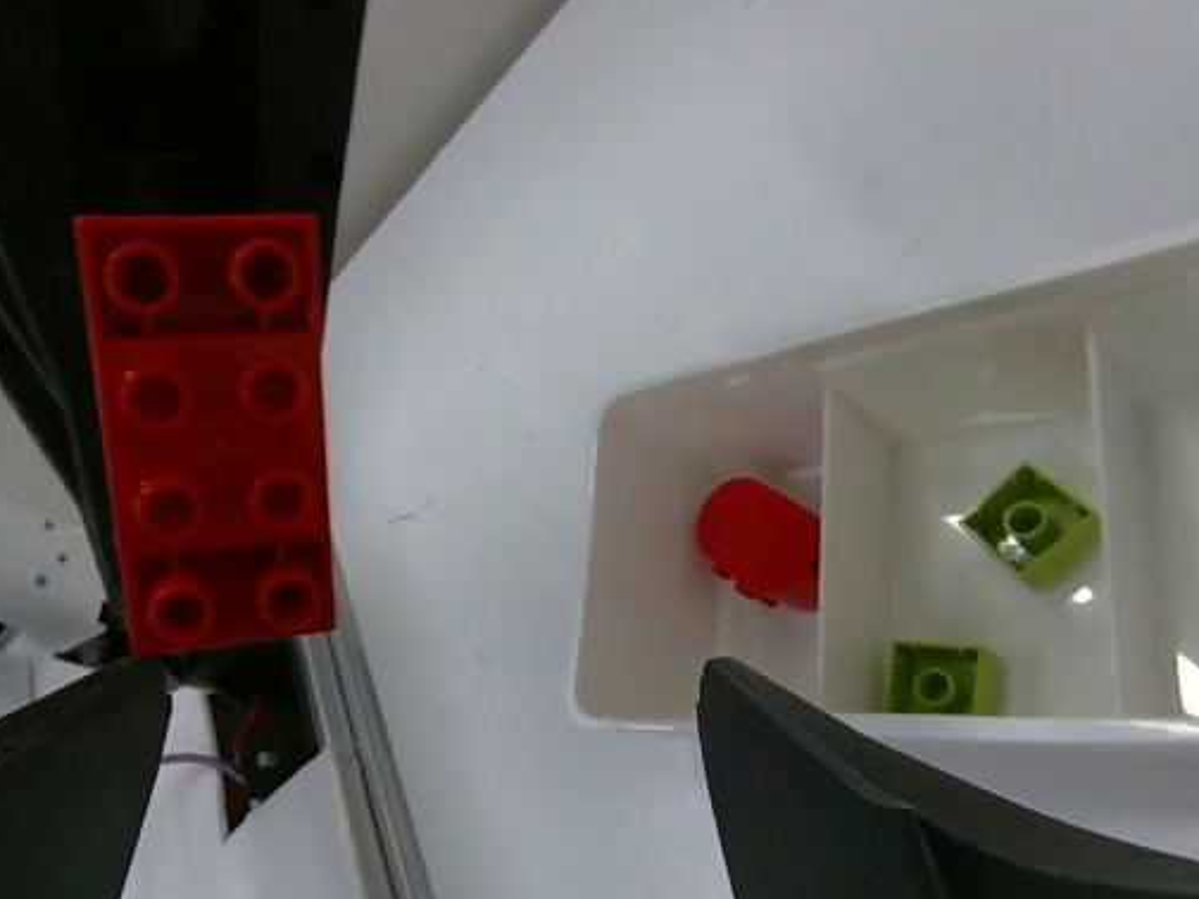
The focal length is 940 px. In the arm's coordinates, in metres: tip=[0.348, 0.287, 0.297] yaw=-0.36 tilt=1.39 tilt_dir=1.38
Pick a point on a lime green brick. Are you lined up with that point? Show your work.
Lime green brick: at (1028, 524)
Spot straight below the gripper: (967, 860)
Gap right in the image ~ 0.051 m
Gap up in the image ~ 0.109 m
Image right, in the arm's axes = (cos(yaw), sin(yaw)) = (cos(-0.36), sin(-0.36)) = (0.936, -0.352)
Image up, in the arm's axes = (-sin(yaw), cos(yaw)) = (0.352, 0.936)
Move = gap right * image right + gap up * image up = 0.051 * (0.936, -0.352) + 0.109 * (0.352, 0.936) = (0.086, 0.084) m
Goal = tip + move = (0.348, 0.287) + (0.086, 0.084) = (0.434, 0.371) m
Length of the move = sqrt(0.086**2 + 0.084**2) = 0.120 m
Lined up (within 0.02 m)? 0.120 >= 0.02, so no
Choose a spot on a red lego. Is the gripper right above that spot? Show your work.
Red lego: at (203, 305)
Spot straight below the gripper: (967, 860)
Gap right in the image ~ 0.007 m, after correcting for the viewing angle (in raw pixels, the point is left of the landing spot)
Gap up in the image ~ 0.038 m
Image right, in the arm's axes = (cos(yaw), sin(yaw)) = (cos(-0.36), sin(-0.36)) = (0.936, -0.352)
Image up, in the arm's axes = (-sin(yaw), cos(yaw)) = (0.352, 0.936)
Move = gap right * image right + gap up * image up = 0.007 * (0.936, -0.352) + 0.038 * (0.352, 0.936) = (0.020, 0.033) m
Goal = tip + move = (0.348, 0.287) + (0.020, 0.033) = (0.368, 0.320) m
Length of the move = sqrt(0.020**2 + 0.033**2) = 0.039 m
Lined up (within 0.02 m)? 0.039 >= 0.02, so no
